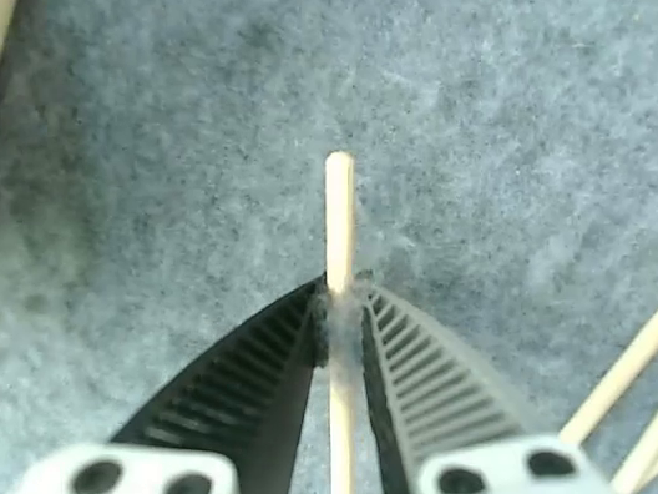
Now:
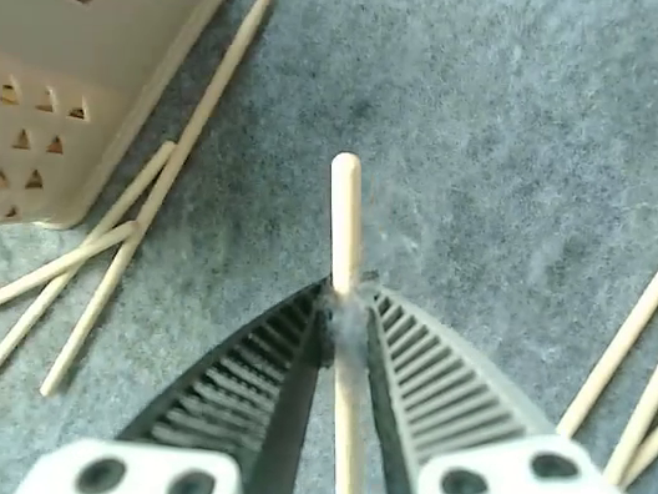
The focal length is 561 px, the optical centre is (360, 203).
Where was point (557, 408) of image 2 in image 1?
[555, 418]
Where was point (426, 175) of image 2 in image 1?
[373, 142]
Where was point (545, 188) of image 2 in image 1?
[553, 154]
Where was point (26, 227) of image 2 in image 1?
out of view
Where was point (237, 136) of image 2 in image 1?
[59, 80]
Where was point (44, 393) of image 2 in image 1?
out of view
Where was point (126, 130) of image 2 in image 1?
out of view
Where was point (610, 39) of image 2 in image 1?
out of view
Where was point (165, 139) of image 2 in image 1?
out of view
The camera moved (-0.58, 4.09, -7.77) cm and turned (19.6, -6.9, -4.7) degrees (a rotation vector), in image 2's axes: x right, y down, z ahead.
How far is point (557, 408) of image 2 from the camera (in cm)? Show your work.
Same point in image 1: (555, 418)
Lens distortion: small
Corrected for the turn = (555, 418) rotated by (-19.6, 6.9, 4.7) degrees = (661, 732)
Parallax in y = 732 - 408 = 324 px
Pixels from centre = 732 - 203 = 529 px
Depth = (focal length * move down - pixels from centre * move ahead) / parallax = (561 * 4.09 - 529 * (-7.77)) / 324 = (2294.49 - (-4110.33)) / 324 = 6404.82 / 324 = 19.8 cm
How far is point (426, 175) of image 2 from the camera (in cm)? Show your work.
Same point in image 1: (373, 142)
Lens distortion: small
Corrected for the turn = (373, 142) rotated by (-19.6, 6.9, 4.7) degrees = (440, 341)
Parallax in y = 341 - 175 = 166 px
Pixels from centre = 341 - 203 = 138 px
Depth = (focal length * move down - pixels from centre * move ahead) / parallax = (561 * 4.09 - 138 * (-7.77)) / 166 = (2294.49 - (-1072.26)) / 166 = 3366.75 / 166 = 20.3 cm
